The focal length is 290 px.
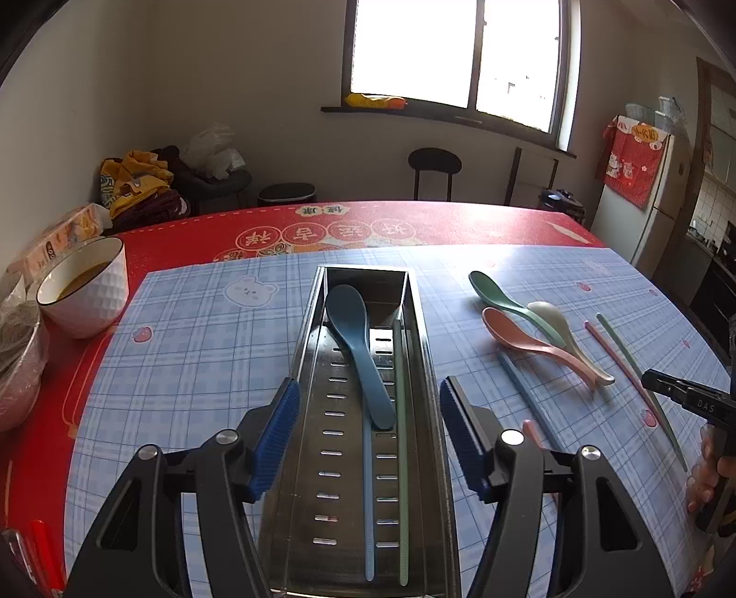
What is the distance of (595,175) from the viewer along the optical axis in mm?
1437

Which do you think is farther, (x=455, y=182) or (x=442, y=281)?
(x=455, y=182)

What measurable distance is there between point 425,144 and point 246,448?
137.7 cm

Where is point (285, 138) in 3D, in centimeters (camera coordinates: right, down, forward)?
(-34.1, -66.9, 102.7)

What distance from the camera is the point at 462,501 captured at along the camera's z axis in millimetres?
147

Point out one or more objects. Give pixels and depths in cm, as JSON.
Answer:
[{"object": "green chopstick", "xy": [401, 463], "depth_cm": 16.8}, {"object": "metal tray", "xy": [428, 370], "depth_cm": 18.7}, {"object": "blue chopstick", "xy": [369, 501], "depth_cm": 14.7}, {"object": "blue spoon", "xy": [359, 342], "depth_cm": 23.5}]

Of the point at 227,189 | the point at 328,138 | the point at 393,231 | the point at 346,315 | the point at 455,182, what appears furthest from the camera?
the point at 455,182

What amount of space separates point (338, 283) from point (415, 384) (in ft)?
0.434

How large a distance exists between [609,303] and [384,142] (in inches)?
43.37

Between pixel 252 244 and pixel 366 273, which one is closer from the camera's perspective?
pixel 366 273

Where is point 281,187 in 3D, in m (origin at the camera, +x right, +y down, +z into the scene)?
(-0.358, -0.462, 1.091)

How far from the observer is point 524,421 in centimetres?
19.0

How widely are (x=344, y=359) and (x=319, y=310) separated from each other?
0.050 metres

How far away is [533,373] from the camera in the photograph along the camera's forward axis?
23.5cm

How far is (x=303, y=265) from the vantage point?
1.175 ft

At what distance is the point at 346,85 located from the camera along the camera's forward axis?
98.6 cm

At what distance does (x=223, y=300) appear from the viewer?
0.295 meters

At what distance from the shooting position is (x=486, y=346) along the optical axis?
263 millimetres
